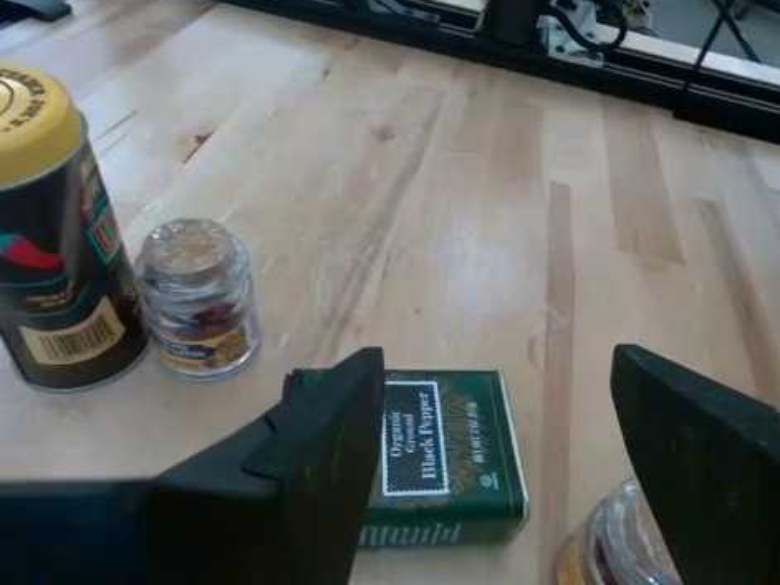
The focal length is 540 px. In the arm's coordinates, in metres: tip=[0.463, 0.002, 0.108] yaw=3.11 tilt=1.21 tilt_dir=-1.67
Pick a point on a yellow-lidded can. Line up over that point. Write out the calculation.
Yellow-lidded can: at (20, 237)
Spot straight below the gripper: (421, 576)
Error right in the picture ≈ -0.132 m
Error up in the picture ≈ 0.054 m
Picture right, in the arm's axes = (cos(yaw), sin(yaw)) = (cos(3.11), sin(3.11)) = (-1.000, 0.032)
Picture up, in the arm's axes = (-sin(yaw), cos(yaw)) = (-0.032, -1.000)
Move = error right · picture right + error up · picture up = -0.132 · (-1.000, 0.032) + 0.054 · (-0.032, -1.000) = (0.130, -0.058) m
Goal = tip + move = (0.463, 0.002) + (0.130, -0.058) = (0.593, -0.056) m
Distance to move = √(0.130² + (-0.058)²) = 0.142 m
Lined up already (within 0.02 m)? 0.142 ≥ 0.02, so no
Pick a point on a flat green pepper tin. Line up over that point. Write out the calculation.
Flat green pepper tin: at (436, 461)
Spot straight below the gripper: (421, 576)
Error right in the picture ≈ -0.002 m
Error up in the picture ≈ 0.024 m
Picture right, in the arm's axes = (cos(yaw), sin(yaw)) = (cos(3.11), sin(3.11)) = (-1.000, 0.032)
Picture up, in the arm's axes = (-sin(yaw), cos(yaw)) = (-0.032, -1.000)
Move = error right · picture right + error up · picture up = -0.002 · (-1.000, 0.032) + 0.024 · (-0.032, -1.000) = (0.001, -0.024) m
Goal = tip + move = (0.463, 0.002) + (0.001, -0.024) = (0.464, -0.022) m
Distance to move = √(0.001² + (-0.024)²) = 0.024 m
Lined up already (within 0.02 m)? 0.024 ≥ 0.02, so no
